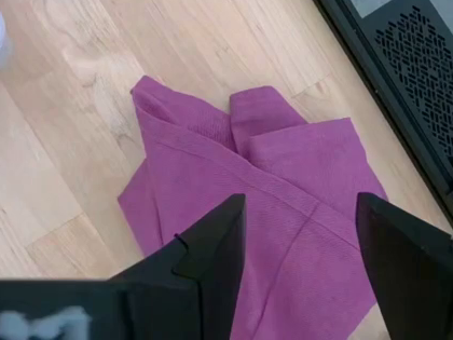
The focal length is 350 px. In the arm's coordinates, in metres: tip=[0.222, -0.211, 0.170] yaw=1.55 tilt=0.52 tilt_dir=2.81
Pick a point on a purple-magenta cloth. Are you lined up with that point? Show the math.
Purple-magenta cloth: pixel (256, 177)
Going straight down, the gripper lands at: (242, 200)
Gap right in the picture ≈ 0.006 m
Gap up in the picture ≈ 0.017 m
Picture right, in the arm's axes = (cos(yaw), sin(yaw)) = (cos(1.55), sin(1.55)) = (0.021, 1.000)
Picture up, in the arm's axes = (-sin(yaw), cos(yaw)) = (-1.000, 0.021)
Move = gap right * picture right + gap up * picture up = 0.006 * (0.021, 1.000) + 0.017 * (-1.000, 0.021) = (-0.017, 0.006) m
Target = tip + move = (0.222, -0.211) + (-0.017, 0.006) = (0.205, -0.205) m
Length of the move = sqrt((-0.017)^2 + 0.006^2) = 0.018 m
Lined up (within 0.02 m)? 0.018 < 0.02, so yes
